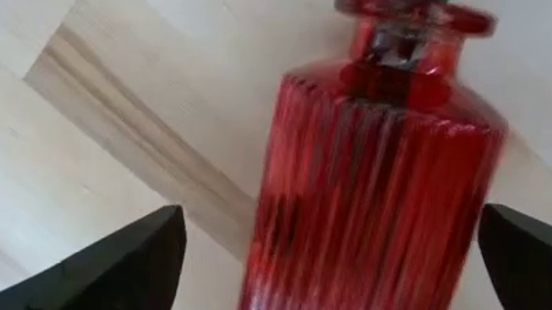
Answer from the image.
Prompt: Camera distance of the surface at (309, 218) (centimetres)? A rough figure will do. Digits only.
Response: 9

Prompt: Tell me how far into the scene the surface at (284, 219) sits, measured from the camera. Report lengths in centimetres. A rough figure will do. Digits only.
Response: 10

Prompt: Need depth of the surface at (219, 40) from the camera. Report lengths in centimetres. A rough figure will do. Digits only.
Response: 12

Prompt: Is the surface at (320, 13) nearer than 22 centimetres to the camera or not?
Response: yes

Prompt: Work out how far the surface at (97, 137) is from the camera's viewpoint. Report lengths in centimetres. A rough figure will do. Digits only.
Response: 14

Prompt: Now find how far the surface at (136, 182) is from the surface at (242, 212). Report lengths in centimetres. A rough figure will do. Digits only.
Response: 3

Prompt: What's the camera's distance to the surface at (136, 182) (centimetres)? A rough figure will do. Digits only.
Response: 14

